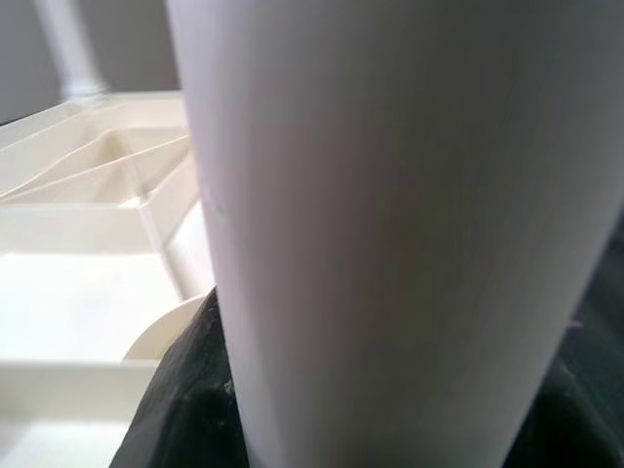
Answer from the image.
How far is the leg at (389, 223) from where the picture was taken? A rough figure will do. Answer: 5 cm.
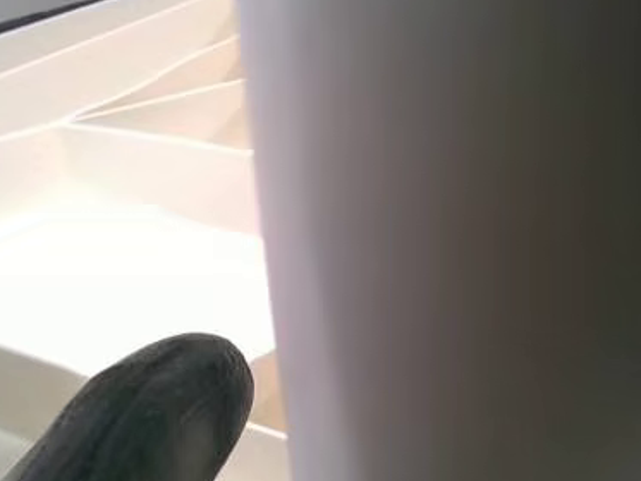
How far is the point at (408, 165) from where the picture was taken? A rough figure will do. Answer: 6 cm.
